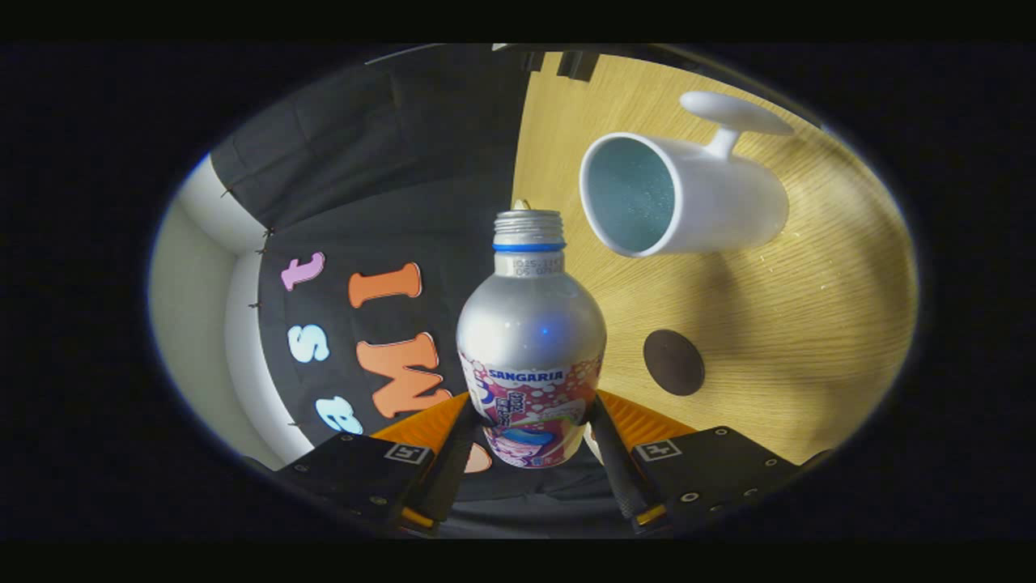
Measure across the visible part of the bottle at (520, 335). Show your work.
Actual size: about 5.9 cm
Edges: (458, 324), (603, 351)
Size in the image = sqrt((603 - 458)^2 + (351 - 324)^2) = 147 px
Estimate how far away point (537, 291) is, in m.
0.095
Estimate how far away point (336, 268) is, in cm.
66.2
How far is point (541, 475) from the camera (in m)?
0.669
